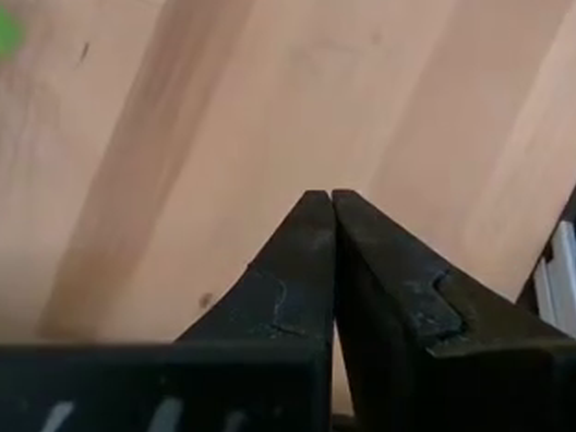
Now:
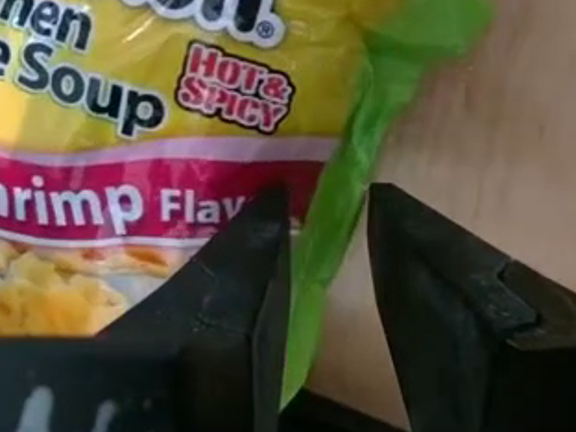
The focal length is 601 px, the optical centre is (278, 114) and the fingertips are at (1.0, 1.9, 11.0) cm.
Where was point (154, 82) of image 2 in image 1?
out of view
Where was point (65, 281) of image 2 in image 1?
out of view
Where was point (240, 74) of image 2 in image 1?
out of view
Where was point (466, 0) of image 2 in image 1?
[6, 23]
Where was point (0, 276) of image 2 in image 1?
out of view
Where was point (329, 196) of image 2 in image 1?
out of view
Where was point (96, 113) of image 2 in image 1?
out of view
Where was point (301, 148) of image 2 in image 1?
out of view
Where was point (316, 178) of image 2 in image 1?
out of view
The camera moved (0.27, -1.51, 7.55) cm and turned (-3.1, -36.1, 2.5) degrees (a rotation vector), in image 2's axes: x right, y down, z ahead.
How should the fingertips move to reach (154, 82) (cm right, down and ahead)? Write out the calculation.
In image 1: out of view, so can't triangulate
Depth by eye ≈ 9.7 cm
Right of the camera = (x − centre x) × depth / focal length = (154 − 278) × 9.7 / 601 = -2.0 cm
Down from the camera = (y − centre y) × depth / focal length = (82 − 114) × 9.7 / 601 = -0.5 cm
Offset = (right, down, depth) − fingertips = (-2.0, -0.5, 9.7) − (1.0, 1.9, 11.0) = (-3.0, -2.4, -1.3) cm
Would the fingertips close on that exact spot? no
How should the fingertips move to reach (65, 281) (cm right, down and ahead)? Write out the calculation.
In image 1: out of view, so can't triangulate
Depth by eye ≈ 10.7 cm
Right of the camera = (x − centre x) × depth / focal length = (65 − 278) × 10.7 / 601 = -3.8 cm
Down from the camera = (y − centre y) × depth / focal length = (281 − 114) × 10.7 / 601 = 3.0 cm
Offset = (right, down, depth) − fingertips = (-3.8, 3.0, 10.7) − (1.0, 1.9, 11.0) = (-4.8, 1.1, -0.3) cm
Would the fingertips close on that exact spot? maybe
